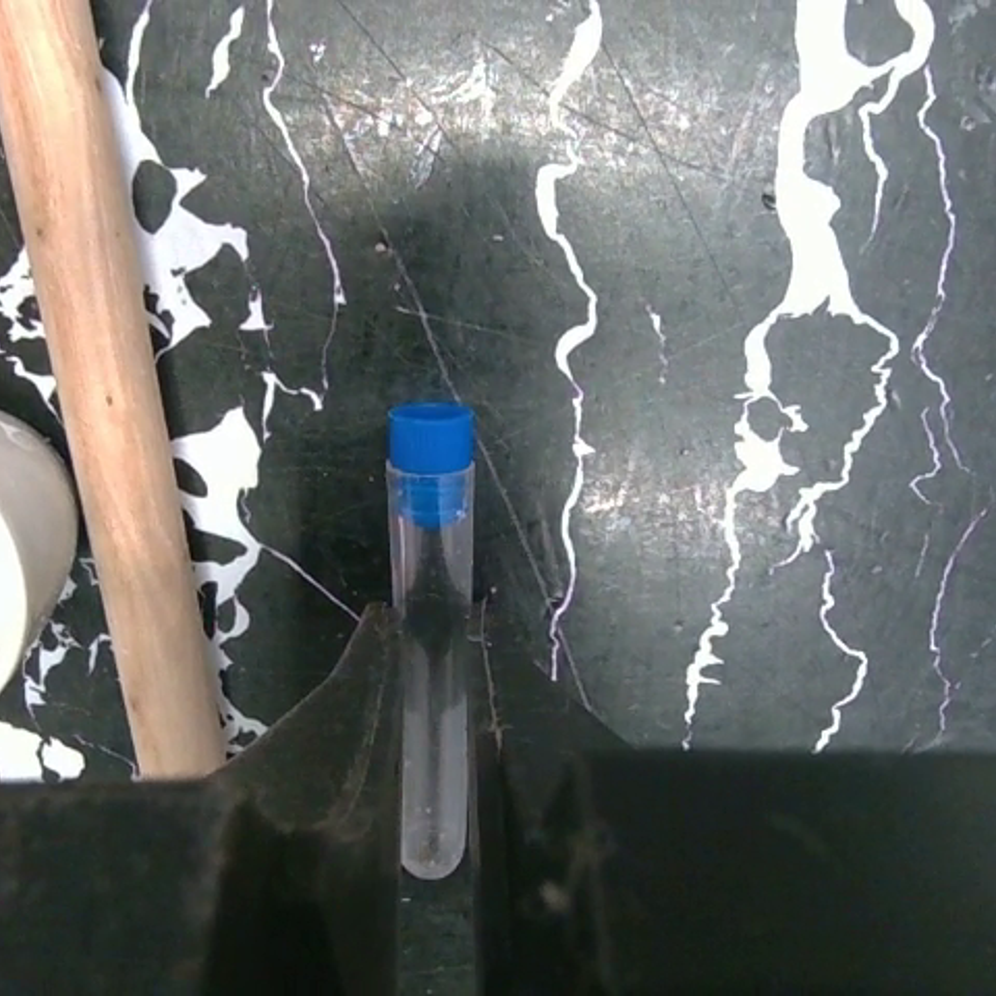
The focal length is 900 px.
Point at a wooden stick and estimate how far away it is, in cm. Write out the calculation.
Position in the image: (40, 40)
Edges: (59, 394), (154, 373)
Span in the image = sqrt((154 - 59)^2 + (394 - 373)^2) = 97 px
Real span ≈ 1.3 cm
Depth = focal length * real span / span in the image = 900 * 1.3 / 97 = 12.1 cm
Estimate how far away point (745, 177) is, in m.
0.132
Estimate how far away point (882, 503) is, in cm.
14.7
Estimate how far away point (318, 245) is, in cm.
13.5
